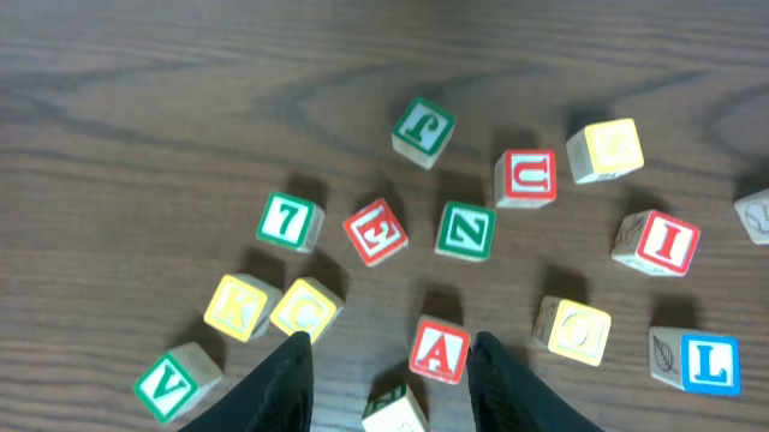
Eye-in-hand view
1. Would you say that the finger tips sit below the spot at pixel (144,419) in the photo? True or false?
false
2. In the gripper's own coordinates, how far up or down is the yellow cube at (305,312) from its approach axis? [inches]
3.1 down
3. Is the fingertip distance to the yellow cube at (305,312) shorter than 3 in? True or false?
false
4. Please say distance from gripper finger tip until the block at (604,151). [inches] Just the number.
8.0
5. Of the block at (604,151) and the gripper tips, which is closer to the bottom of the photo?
the gripper tips
